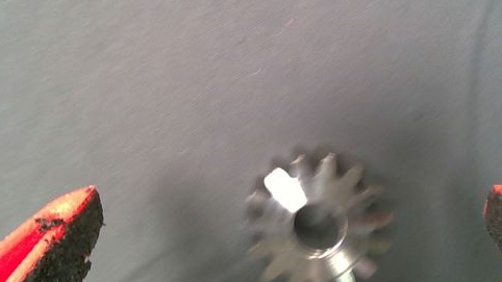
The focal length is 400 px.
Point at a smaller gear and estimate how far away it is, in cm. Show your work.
Position in the image: (315, 222)
Edges: (254, 232), (388, 223)
Size in pixels = √((388 - 254)² + (232 - 223)²) = 134 px
Actual size ≈ 4.5 cm
Depth = focal length × actual size / size in pixels = 400 × 4.5 / 134 = 13.4 cm
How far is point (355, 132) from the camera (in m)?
0.137
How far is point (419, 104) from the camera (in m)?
0.136
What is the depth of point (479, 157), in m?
0.135
